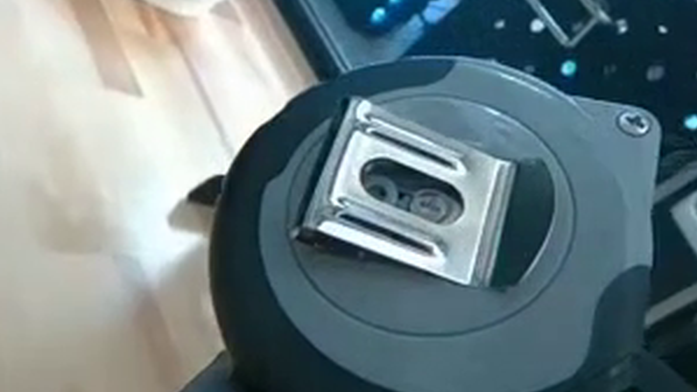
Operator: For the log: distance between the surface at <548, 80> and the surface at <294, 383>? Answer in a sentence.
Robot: The distance of the surface at <548, 80> from the surface at <294, 383> is about 261 millimeters.
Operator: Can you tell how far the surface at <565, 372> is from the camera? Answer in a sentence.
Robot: From where the picture was taken, the surface at <565, 372> is about 84 millimeters away.
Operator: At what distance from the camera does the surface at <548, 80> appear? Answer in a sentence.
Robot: From where the picture was taken, the surface at <548, 80> is about 320 millimeters away.
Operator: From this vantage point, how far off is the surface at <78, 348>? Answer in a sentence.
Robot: The distance between the lens and the surface at <78, 348> is 255 millimeters.
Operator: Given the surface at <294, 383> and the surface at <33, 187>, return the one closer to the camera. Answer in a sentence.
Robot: Depth-wise, of the surface at <294, 383> and the surface at <33, 187>, the nearer is the surface at <294, 383>.
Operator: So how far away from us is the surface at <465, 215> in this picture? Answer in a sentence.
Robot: Measured from the camera, the surface at <465, 215> is 93 millimeters away.
